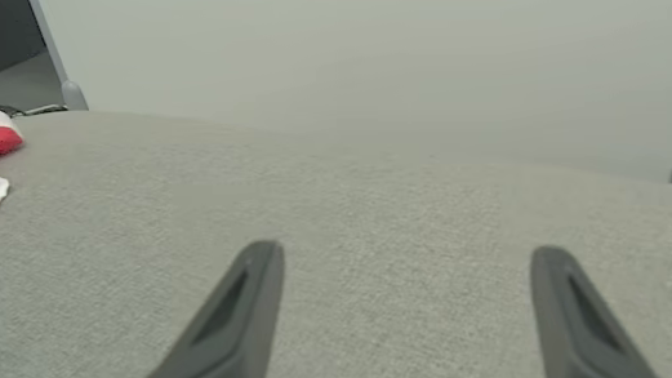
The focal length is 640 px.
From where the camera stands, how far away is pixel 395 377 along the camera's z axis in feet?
0.732

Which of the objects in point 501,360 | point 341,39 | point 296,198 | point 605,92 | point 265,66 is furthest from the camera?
point 265,66

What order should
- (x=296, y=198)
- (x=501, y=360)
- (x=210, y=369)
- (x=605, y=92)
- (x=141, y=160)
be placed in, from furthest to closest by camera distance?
1. (x=605, y=92)
2. (x=141, y=160)
3. (x=296, y=198)
4. (x=501, y=360)
5. (x=210, y=369)

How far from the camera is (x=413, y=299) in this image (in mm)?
262

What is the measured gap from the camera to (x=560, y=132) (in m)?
0.648

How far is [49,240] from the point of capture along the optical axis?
363 millimetres

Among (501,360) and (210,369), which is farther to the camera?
(501,360)

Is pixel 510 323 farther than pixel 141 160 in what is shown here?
No

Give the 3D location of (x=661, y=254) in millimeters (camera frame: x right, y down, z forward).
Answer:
(147, 29, 269)

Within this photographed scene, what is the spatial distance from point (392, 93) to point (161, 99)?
0.420 meters

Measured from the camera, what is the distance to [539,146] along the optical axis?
2.196 feet

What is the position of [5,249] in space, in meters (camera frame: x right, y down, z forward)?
(-0.177, 0.033, 0.361)

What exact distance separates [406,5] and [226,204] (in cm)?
40.3

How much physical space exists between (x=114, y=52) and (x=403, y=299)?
0.880m

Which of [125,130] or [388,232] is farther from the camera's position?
[125,130]

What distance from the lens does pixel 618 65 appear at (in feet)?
1.909

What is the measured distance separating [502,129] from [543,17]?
13.3 cm

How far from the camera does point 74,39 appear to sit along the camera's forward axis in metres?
1.065

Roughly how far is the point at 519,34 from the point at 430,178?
318 mm

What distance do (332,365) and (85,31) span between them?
938 millimetres

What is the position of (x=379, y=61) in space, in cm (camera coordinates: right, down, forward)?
(5.1, -14.7, 74.1)

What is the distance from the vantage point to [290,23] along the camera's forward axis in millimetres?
791

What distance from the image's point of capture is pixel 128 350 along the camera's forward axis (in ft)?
0.865
